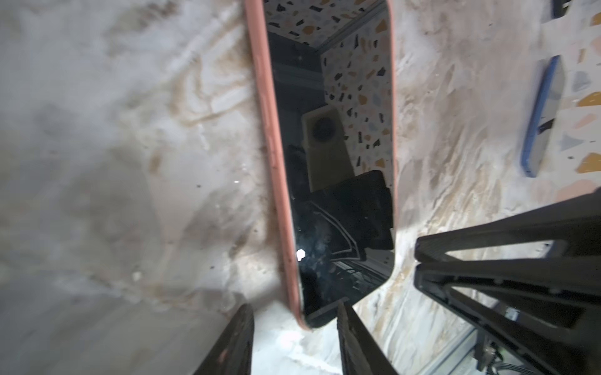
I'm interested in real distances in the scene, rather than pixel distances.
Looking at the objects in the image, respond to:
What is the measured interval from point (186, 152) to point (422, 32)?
160 millimetres

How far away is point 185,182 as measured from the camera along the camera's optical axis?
0.251 ft

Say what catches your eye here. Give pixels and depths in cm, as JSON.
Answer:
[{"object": "pink phone case", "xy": [276, 181], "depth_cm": 9.0}, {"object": "blue-edged phone", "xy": [543, 116], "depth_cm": 28.6}]

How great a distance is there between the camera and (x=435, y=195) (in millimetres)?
175

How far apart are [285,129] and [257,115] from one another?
0.013 metres

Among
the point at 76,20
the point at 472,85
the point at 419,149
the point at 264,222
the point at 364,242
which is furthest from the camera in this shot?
the point at 472,85

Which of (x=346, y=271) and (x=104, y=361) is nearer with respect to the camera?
(x=104, y=361)

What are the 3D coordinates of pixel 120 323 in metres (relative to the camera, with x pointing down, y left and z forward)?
(0.040, 0.060, 0.072)

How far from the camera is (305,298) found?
0.102m

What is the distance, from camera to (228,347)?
68 millimetres

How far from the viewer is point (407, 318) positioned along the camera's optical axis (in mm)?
179

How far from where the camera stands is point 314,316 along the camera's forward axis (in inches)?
4.17

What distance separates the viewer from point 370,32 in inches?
3.90

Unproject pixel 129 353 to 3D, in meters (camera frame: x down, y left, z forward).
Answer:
(0.052, 0.059, 0.074)

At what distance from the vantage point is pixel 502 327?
96 millimetres

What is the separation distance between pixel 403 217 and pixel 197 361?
14.6 cm

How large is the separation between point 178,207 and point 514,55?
343 millimetres

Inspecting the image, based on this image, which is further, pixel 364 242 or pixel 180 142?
pixel 364 242
